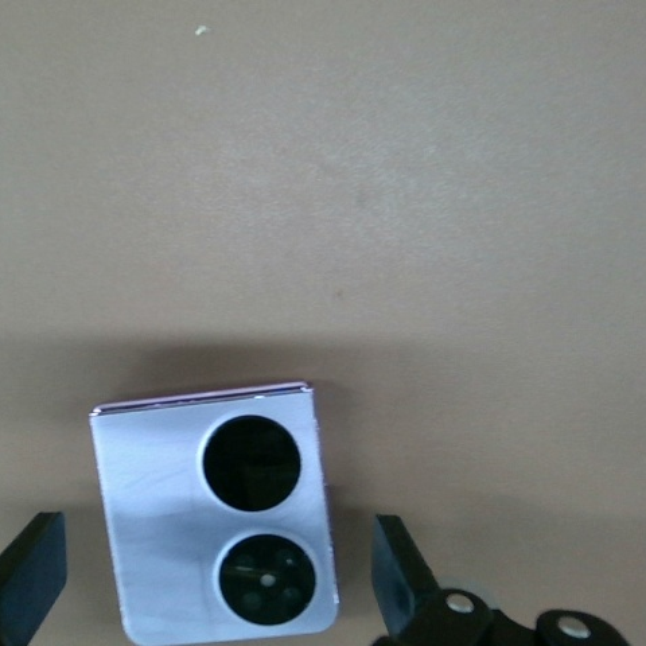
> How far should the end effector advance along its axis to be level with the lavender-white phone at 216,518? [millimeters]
About 6 millimeters along the axis.
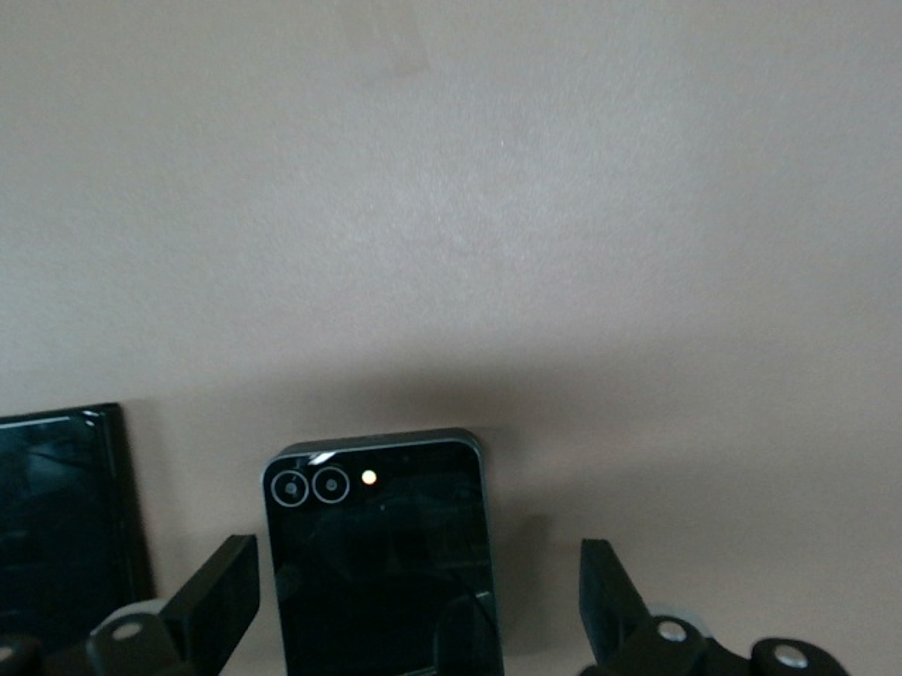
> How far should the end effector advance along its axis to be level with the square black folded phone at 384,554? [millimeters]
About 5 millimeters along the axis.
